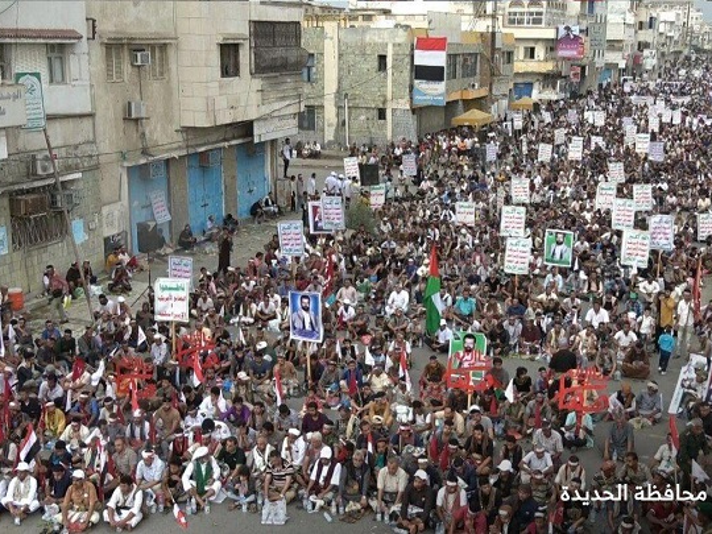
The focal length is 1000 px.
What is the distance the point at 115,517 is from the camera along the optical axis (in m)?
11.8

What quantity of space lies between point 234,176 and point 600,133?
23.8 metres

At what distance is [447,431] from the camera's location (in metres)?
13.0

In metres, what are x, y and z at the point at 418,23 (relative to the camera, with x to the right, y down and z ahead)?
(3.36, -13.09, 53.51)

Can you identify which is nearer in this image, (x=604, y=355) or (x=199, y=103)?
(x=604, y=355)

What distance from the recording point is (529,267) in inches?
861

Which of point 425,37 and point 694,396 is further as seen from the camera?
point 425,37

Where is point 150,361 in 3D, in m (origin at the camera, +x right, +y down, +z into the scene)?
(-3.42, 1.58, 16.72)

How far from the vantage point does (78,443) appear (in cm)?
1313

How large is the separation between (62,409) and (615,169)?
21054mm

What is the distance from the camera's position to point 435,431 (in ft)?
43.0

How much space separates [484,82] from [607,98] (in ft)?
79.4

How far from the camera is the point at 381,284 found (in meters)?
21.1

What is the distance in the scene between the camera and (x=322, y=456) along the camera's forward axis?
40.8 ft

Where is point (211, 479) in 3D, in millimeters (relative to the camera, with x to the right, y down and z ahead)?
(-1806, 2656, 12528)

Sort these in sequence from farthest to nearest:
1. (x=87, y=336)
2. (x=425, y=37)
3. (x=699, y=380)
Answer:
(x=425, y=37)
(x=87, y=336)
(x=699, y=380)

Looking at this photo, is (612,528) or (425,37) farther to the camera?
(425,37)

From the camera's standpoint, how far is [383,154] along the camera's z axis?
4495 cm

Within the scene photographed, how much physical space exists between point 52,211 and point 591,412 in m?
13.7

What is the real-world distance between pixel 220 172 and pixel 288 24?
5.62m

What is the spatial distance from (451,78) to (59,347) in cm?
3852

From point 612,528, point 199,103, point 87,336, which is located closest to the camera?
point 612,528

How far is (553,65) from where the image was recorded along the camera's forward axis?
76.5 metres
